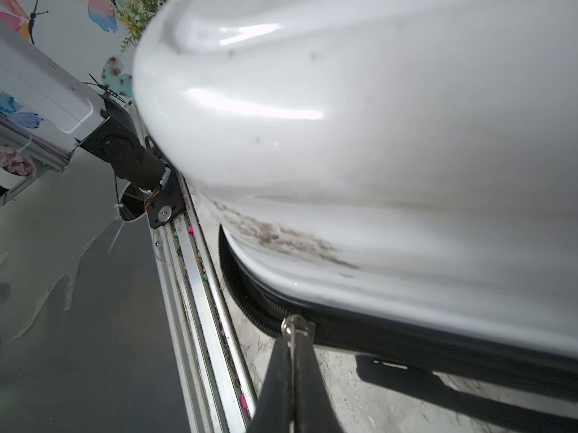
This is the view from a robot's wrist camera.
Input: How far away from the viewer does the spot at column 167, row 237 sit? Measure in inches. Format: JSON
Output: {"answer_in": 16.7}
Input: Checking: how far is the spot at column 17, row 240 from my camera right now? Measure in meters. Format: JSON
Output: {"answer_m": 0.581}
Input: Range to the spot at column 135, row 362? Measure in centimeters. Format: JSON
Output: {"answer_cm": 35.5}
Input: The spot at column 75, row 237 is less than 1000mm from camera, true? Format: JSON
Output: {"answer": true}
